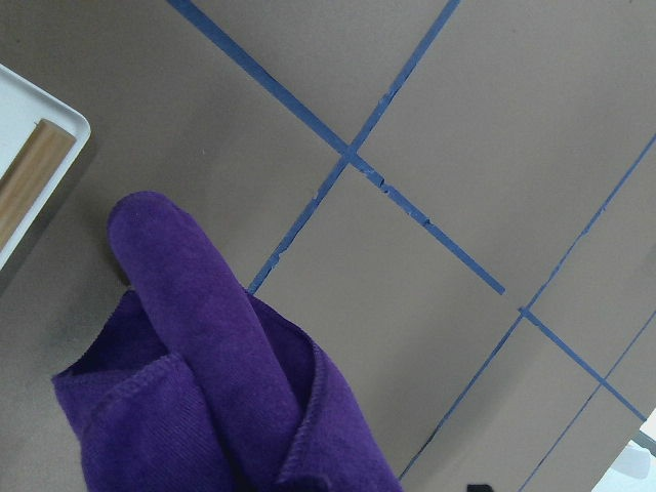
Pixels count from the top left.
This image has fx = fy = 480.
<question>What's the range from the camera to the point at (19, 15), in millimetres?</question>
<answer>~258 mm</answer>
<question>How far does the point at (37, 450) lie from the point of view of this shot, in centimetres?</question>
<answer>~37.0 cm</answer>
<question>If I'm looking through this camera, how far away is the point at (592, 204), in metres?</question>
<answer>~0.641 m</answer>
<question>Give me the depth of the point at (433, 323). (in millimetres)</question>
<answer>~566 mm</answer>
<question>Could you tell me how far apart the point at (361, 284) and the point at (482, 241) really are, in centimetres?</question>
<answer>~16.7 cm</answer>
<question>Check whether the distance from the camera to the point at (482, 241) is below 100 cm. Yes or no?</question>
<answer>yes</answer>
